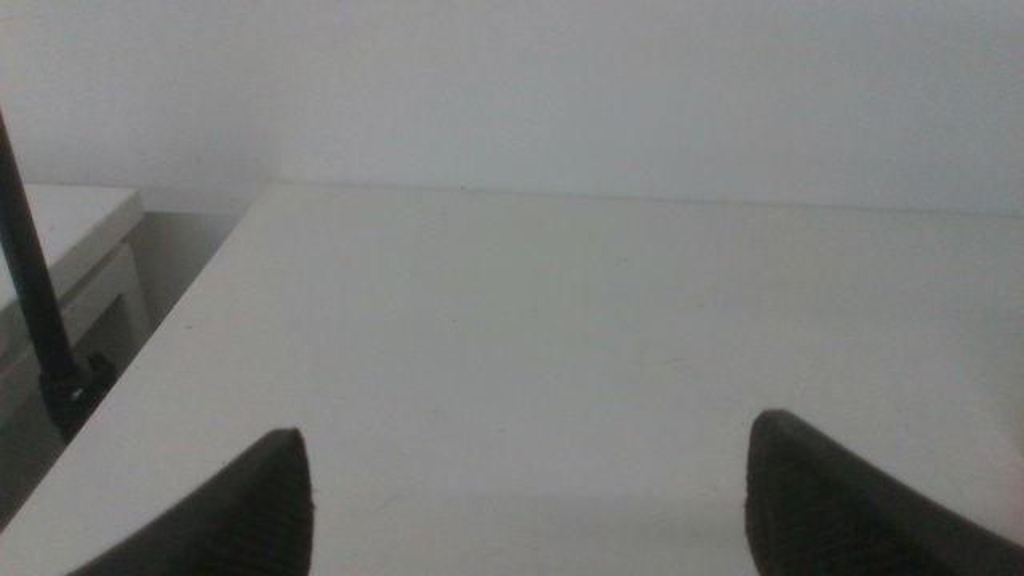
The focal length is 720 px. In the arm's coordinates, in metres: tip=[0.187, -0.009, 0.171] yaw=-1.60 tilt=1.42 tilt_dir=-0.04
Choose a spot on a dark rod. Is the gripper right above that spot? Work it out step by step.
Dark rod: pixel (40, 304)
Spot straight below the gripper: below the image
Offset right in the image ≈ -0.266 m
Offset up in the image ≈ 0.273 m
Image right, in the arm's axes = (cos(yaw), sin(yaw)) = (cos(-1.60), sin(-1.60)) = (-0.029, -1.000)
Image up, in the arm's axes = (-sin(yaw), cos(yaw)) = (1.000, -0.029)
Move = offset right × image right + offset up × image up = -0.266 × (-0.029, -1.000) + 0.273 × (1.000, -0.029) = (0.281, 0.258) m
New position = tip + move = (0.187, -0.009) + (0.281, 0.258) = (0.468, 0.249) m
Length of the move = √(0.281² + 0.258²) = 0.381 m
Lined up (within 0.02 m)? 0.381 ≥ 0.02, so no
